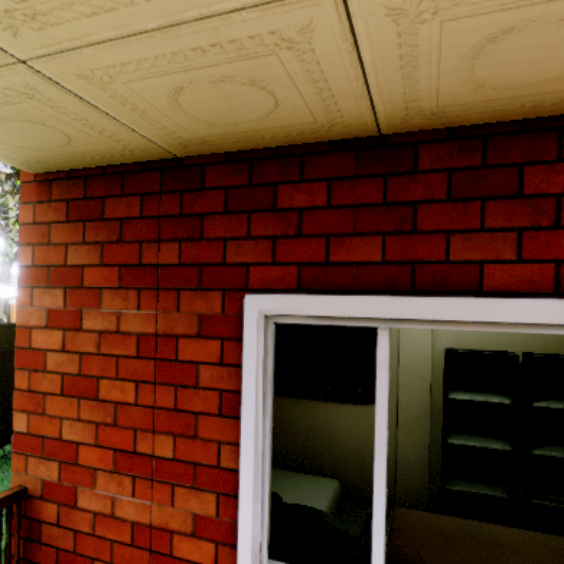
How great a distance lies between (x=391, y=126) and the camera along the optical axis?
1.99 metres

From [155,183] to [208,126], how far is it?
586mm

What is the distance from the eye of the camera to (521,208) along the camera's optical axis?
192 centimetres

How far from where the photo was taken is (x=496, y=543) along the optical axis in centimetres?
257

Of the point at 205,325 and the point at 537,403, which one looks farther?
the point at 537,403

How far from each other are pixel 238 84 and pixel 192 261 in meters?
0.97

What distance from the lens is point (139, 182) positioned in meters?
2.44

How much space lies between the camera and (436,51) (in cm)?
143

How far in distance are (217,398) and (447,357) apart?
9.10ft

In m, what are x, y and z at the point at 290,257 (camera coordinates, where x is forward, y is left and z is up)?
(2.17, -0.03, 0.11)

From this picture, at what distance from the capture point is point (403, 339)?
479cm

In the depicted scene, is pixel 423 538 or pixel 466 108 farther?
pixel 423 538

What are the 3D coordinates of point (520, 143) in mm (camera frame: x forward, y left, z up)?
(1936, -914, 534)

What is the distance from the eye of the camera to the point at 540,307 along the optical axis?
1852 millimetres

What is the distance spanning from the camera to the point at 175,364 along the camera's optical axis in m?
2.31

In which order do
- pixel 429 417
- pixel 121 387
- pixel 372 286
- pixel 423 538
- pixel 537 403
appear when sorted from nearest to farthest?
pixel 372 286 → pixel 121 387 → pixel 423 538 → pixel 537 403 → pixel 429 417

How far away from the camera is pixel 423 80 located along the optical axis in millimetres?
1601

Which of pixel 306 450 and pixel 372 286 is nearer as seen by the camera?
pixel 372 286

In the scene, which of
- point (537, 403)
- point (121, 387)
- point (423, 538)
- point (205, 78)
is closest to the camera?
point (205, 78)

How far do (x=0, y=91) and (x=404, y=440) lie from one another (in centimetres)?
446

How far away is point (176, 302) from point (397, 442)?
130 inches

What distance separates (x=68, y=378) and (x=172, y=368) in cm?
69

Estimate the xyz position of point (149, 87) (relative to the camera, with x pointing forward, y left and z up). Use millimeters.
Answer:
(1608, 472, 679)
